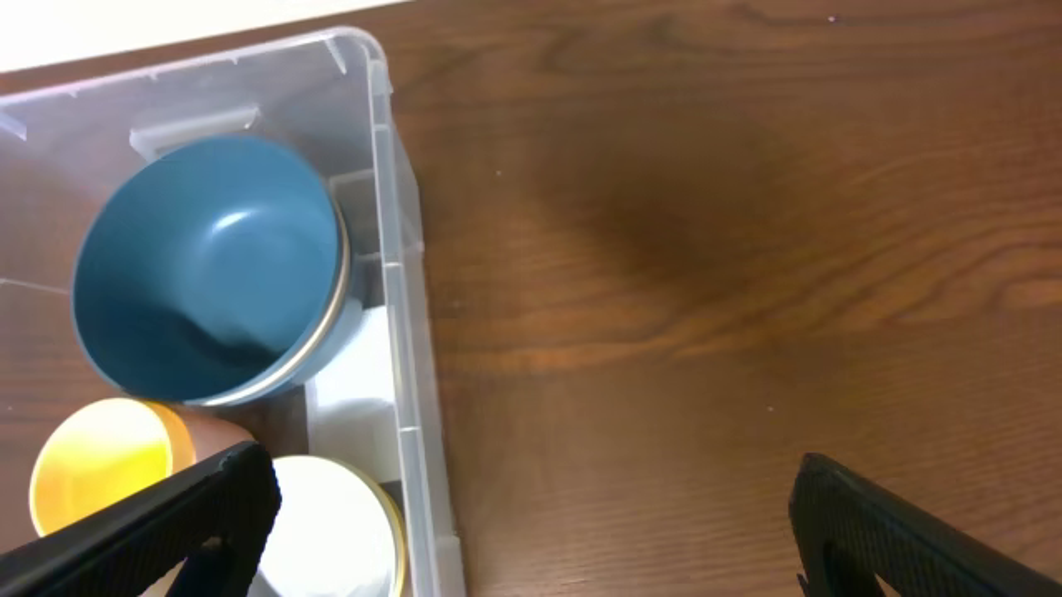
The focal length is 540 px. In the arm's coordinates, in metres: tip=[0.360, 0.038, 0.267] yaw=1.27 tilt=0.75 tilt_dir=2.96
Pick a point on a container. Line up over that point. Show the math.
Container: pixel (296, 90)
Going straight down, the gripper lands at: (571, 478)
Offset right in the image ≈ -0.161 m
Offset up in the image ≈ 0.225 m
Image right, in the arm's axes = (cos(yaw), sin(yaw)) = (cos(1.27), sin(1.27)) = (0.296, 0.955)
Image up, in the arm's axes = (-sin(yaw), cos(yaw)) = (-0.955, 0.296)
Move = offset right × image right + offset up × image up = -0.161 × (0.296, 0.955) + 0.225 × (-0.955, 0.296) = (-0.263, -0.087) m
Goal = tip + move = (0.360, 0.038) + (-0.263, -0.087) = (0.097, -0.049) m
Distance to move = √((-0.263)² + (-0.087)²) = 0.277 m
Lined up before moving (within 0.02 m)? 0.277 ≥ 0.02, so no
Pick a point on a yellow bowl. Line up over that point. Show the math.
Yellow bowl: pixel (120, 446)
Going straight down, the gripper lands at: (571, 478)
Offset right in the image ≈ -0.246 m
Offset up in the image ≈ 0.015 m
Image right, in the arm's axes = (cos(yaw), sin(yaw)) = (cos(1.27), sin(1.27)) = (0.296, 0.955)
Image up, in the arm's axes = (-sin(yaw), cos(yaw)) = (-0.955, 0.296)
Move = offset right × image right + offset up × image up = -0.246 × (0.296, 0.955) + 0.015 × (-0.955, 0.296) = (-0.087, -0.230) m
Goal = tip + move = (0.360, 0.038) + (-0.087, -0.230) = (0.273, -0.192) m
Distance to move = √((-0.087)² + (-0.230)²) = 0.246 m
Lined up before moving (within 0.02 m)? 0.246 ≥ 0.02, so no
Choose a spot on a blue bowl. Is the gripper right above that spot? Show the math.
Blue bowl: pixel (219, 305)
Going straight down, the gripper lands at: (571, 478)
Offset right in the image ≈ -0.244 m
Offset up in the image ≈ 0.113 m
Image right, in the arm's axes = (cos(yaw), sin(yaw)) = (cos(1.27), sin(1.27)) = (0.296, 0.955)
Image up, in the arm's axes = (-sin(yaw), cos(yaw)) = (-0.955, 0.296)
Move = offset right × image right + offset up × image up = -0.244 × (0.296, 0.955) + 0.113 × (-0.955, 0.296) = (-0.180, -0.200) m
Goal = tip + move = (0.360, 0.038) + (-0.180, -0.200) = (0.180, -0.162) m
Distance to move = √((-0.180)² + (-0.200)²) = 0.269 m
Lined up (within 0.02 m)? 0.269 ≥ 0.02, so no
